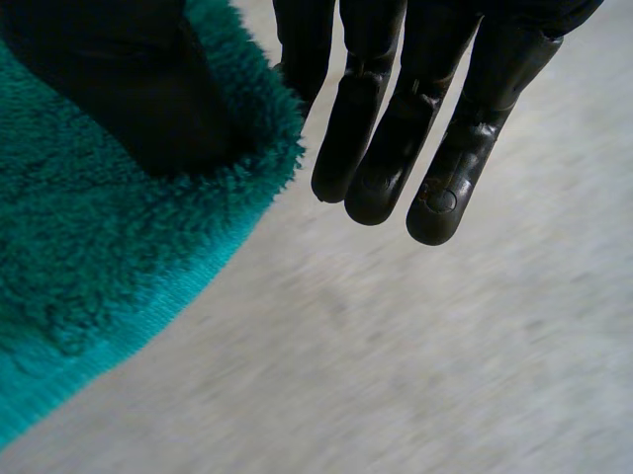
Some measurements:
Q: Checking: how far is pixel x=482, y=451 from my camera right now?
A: 42.4 cm.
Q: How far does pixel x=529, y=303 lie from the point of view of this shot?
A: 47.6 cm.
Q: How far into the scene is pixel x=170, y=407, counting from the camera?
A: 40.5 cm.
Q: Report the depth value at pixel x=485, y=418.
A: 43.4 cm.
